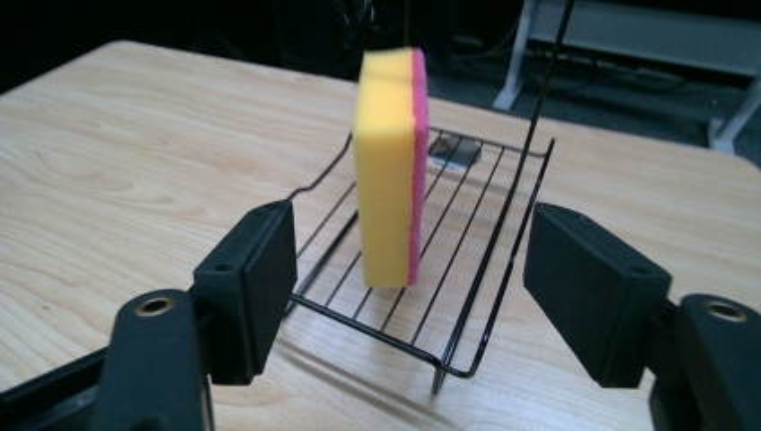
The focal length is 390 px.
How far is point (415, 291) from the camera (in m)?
0.26
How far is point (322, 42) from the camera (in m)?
1.45
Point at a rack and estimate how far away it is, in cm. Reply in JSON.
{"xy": [431, 318], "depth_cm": 24.9}
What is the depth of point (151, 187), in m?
0.35
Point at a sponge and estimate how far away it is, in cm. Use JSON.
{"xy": [390, 133], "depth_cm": 15.1}
